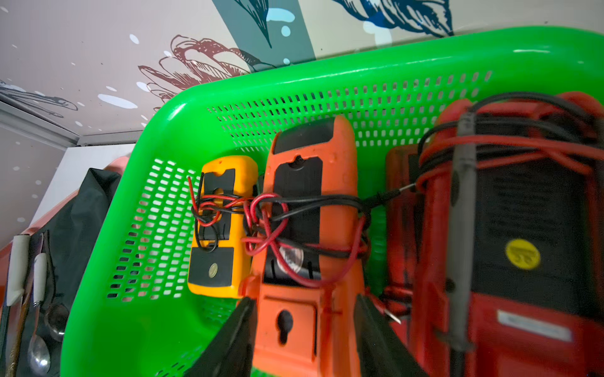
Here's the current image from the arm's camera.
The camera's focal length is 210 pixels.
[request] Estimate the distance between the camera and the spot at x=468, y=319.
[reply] About 3.7 inches.
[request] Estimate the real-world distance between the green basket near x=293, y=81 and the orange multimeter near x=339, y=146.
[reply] About 2.6 inches.
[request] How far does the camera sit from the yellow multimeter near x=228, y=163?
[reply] About 9.2 inches.
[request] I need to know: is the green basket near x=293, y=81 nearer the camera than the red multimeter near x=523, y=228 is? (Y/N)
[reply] N.
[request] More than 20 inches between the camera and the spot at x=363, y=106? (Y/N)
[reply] N.
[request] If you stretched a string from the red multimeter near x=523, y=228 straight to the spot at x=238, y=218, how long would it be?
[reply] About 8.0 inches.
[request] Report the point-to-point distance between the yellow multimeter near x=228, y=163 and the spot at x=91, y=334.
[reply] About 7.0 inches.
